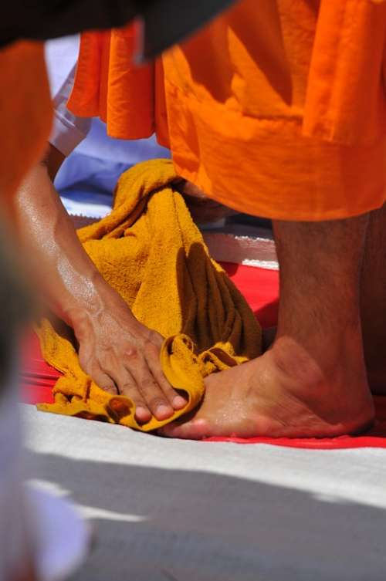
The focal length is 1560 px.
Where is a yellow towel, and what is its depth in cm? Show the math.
Pixel: (157, 298)
Edge pixels: (145, 430), (170, 162)
Apparent size = √((170 − 145)² + (430 − 162)²) = 269 px
True size ≈ 32.0 cm
Distance from the camera = focal length × true size ÷ apparent size = 1560 × 32.0 ÷ 269 = 185.6 cm
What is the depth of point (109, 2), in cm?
103.0
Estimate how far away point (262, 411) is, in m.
1.600
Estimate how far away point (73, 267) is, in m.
1.761
